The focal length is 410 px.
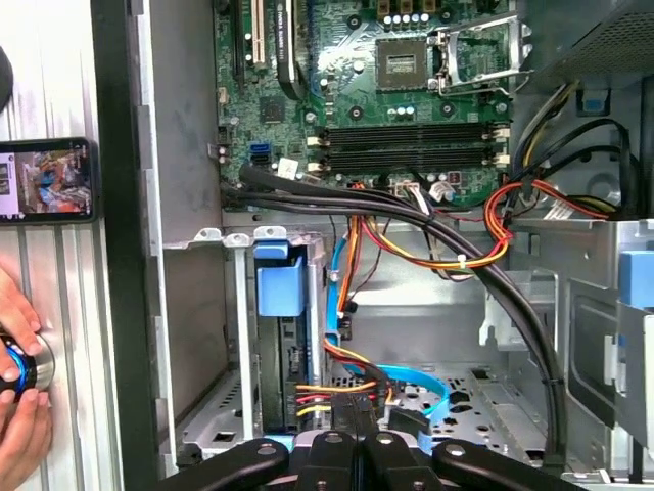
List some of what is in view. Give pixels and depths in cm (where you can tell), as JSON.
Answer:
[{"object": "blue ribbon cable", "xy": [436, 386]}, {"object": "phone", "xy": [45, 179], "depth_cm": 37.9}]

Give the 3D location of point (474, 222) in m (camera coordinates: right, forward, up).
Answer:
(0.124, 0.339, 0.023)

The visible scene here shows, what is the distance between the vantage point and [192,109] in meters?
0.308

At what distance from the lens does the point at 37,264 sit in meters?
0.401

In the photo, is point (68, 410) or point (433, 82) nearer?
point (433, 82)

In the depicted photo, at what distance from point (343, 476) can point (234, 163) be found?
0.996 ft

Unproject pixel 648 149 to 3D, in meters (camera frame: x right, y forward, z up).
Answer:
(0.257, 0.319, 0.080)

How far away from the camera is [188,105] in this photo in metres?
0.300

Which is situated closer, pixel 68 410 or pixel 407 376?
pixel 407 376

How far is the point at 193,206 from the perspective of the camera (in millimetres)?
308

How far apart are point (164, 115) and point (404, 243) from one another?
0.218 m

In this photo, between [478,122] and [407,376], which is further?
[478,122]

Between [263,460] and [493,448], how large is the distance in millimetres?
201

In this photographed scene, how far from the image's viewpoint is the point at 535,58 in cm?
29.3

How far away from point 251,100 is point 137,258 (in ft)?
0.653

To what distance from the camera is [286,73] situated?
27.6 cm

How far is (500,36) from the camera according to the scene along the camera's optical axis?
1.058 feet

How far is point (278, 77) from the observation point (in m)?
0.280
